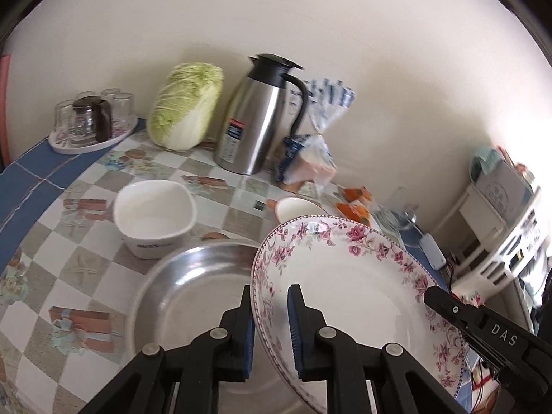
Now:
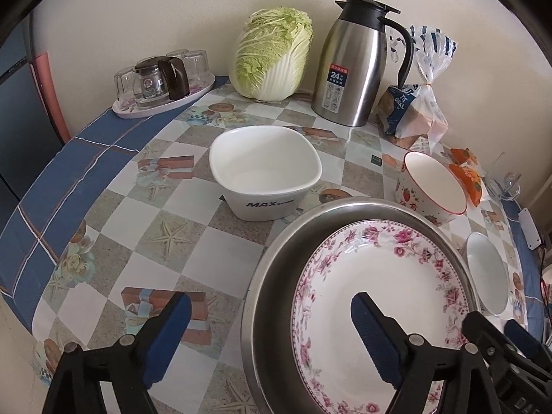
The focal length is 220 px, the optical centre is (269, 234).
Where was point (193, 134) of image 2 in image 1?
[109, 178]
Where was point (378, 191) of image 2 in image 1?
[255, 233]
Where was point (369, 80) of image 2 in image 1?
[264, 132]
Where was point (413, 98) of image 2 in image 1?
[301, 147]
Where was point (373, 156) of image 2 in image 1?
[257, 202]
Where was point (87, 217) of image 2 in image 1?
[22, 245]
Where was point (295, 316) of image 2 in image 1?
[162, 326]
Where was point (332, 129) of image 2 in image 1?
[225, 178]
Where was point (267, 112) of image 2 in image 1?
[172, 161]
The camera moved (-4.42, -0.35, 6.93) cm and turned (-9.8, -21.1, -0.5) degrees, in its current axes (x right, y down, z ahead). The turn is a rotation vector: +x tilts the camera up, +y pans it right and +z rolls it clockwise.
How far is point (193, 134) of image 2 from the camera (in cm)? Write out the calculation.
Match in image 1: (109, 178)
Lens distortion: too large to triangulate
Depth by eye ≈ 32.6 cm
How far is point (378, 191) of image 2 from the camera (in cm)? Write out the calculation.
Match in image 1: (255, 233)
Lens distortion: too large to triangulate
Depth by eye ≈ 28.8 cm
